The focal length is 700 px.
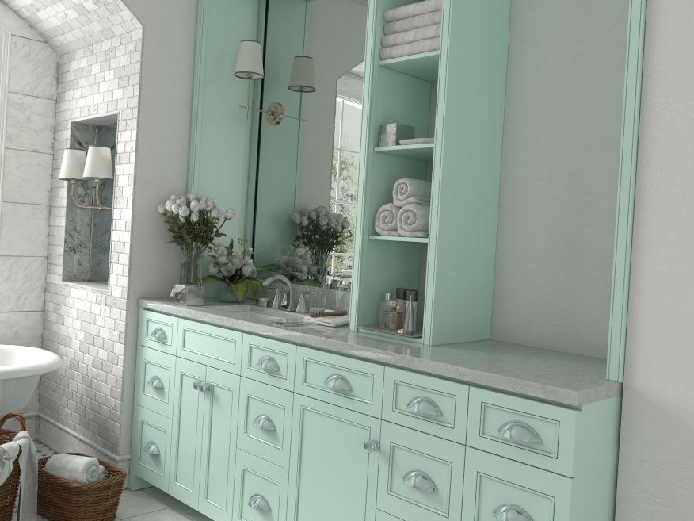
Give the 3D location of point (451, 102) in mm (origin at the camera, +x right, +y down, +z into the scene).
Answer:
(442, -670, 2963)

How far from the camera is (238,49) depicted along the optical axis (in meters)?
4.50

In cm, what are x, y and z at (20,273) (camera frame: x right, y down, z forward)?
(-227, 9, 488)

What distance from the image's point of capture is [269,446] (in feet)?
10.8

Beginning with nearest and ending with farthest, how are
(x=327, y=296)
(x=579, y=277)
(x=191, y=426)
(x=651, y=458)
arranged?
(x=651, y=458), (x=579, y=277), (x=191, y=426), (x=327, y=296)

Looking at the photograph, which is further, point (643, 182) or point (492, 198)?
point (492, 198)

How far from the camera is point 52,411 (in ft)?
15.9

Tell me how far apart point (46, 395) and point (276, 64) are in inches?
110

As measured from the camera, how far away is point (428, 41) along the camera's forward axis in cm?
306

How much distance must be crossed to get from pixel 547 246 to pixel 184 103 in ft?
7.99

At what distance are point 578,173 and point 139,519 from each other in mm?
2866

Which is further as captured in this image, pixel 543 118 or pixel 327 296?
pixel 327 296

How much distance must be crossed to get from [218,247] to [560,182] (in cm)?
217

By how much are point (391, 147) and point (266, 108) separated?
157 cm

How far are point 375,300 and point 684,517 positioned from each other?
62.4 inches

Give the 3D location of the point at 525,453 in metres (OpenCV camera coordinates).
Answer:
(0.59, 0.63, 2.33)

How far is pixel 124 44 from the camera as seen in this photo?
425 centimetres

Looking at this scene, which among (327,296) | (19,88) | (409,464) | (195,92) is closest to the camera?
(409,464)

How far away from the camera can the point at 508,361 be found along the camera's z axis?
2.70 meters

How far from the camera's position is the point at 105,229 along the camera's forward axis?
4.76 m

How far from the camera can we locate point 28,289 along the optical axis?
16.1 feet

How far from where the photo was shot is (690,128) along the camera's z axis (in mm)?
2256

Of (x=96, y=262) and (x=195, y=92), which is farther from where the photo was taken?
(x=96, y=262)
